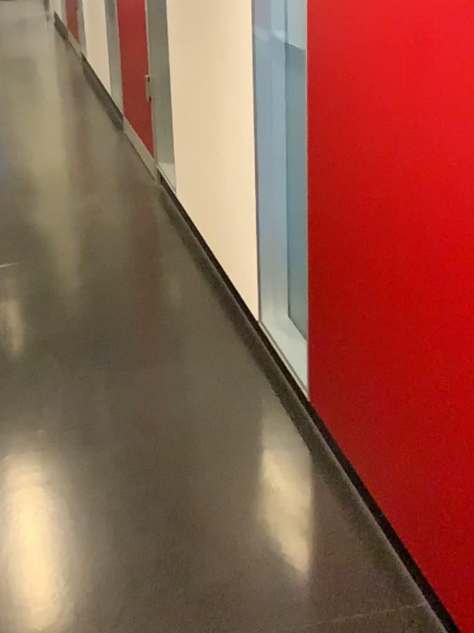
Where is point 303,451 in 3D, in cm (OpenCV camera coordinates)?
(16, 33, 253)

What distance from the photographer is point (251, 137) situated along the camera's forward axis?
109 inches

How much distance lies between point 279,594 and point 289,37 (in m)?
1.32

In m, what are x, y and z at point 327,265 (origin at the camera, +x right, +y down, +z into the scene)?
(0.20, -0.12, 2.32)

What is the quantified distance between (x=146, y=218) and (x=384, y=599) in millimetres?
2390

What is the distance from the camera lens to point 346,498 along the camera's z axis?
2.36 meters

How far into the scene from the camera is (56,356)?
3.04m

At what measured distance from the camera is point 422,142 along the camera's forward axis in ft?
5.67

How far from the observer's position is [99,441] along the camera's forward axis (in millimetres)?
2597

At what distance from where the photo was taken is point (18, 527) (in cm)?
228

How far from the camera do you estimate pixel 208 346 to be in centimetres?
306

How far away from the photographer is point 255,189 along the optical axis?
2.84 metres

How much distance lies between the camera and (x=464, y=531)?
5.88 feet

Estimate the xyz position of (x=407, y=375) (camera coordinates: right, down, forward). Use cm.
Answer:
(32, 11, 195)
